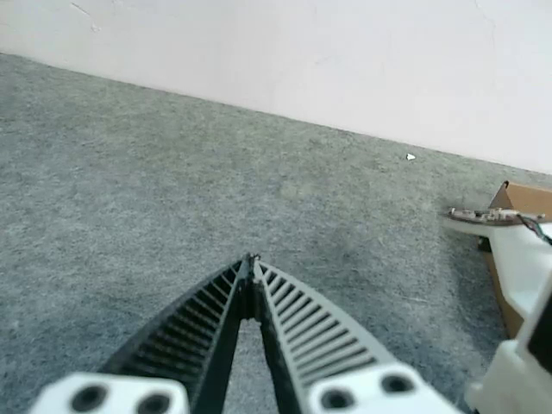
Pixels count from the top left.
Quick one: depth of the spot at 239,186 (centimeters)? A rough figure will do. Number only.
35

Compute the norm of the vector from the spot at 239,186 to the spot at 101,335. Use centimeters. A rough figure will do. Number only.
17

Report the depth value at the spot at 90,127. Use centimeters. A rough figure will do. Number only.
39

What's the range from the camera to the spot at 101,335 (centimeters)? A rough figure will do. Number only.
22

